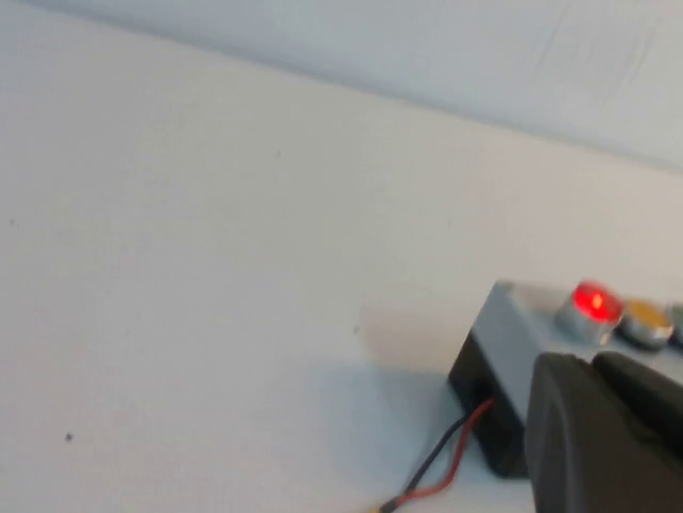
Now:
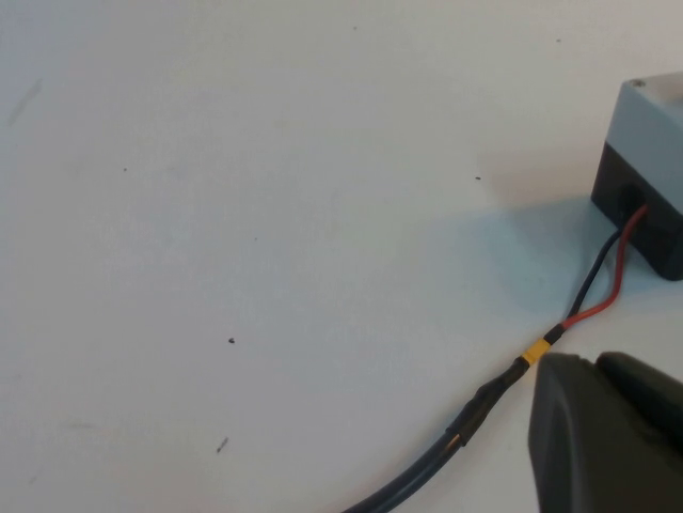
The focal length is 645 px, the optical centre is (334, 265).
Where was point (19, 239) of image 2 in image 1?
out of view
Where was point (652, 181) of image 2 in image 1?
[504, 379]
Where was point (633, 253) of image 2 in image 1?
[472, 443]
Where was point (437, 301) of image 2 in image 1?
[285, 444]
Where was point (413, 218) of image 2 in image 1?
[284, 352]
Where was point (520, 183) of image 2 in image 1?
[389, 345]
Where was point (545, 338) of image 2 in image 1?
[382, 508]
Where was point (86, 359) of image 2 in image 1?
out of view
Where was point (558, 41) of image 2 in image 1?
[449, 227]
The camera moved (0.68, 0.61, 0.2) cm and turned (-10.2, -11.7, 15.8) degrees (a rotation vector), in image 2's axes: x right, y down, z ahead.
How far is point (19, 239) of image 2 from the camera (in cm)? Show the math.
Same point in image 1: out of view, so can't triangulate
Estimated depth ≈ 35.1 cm
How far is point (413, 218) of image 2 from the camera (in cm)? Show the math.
Same point in image 1: (284, 352)
Lens distortion: small
Corrected for the turn = (284, 352) rotated by (10.2, 11.7, -15.8) degrees = (425, 230)
Disparity in x = 425 − 413 = 12 px
Pixels from centre = 425 − 334 = 91 px
Depth = (focal length × move right − pixels from centre × move ahead) ÷ disparity = (645 × 0.68 − 91 × 0.2) ÷ 12 = (438.6 − 18.2) ÷ 12 = 420.4 ÷ 12 = 35.0 cm
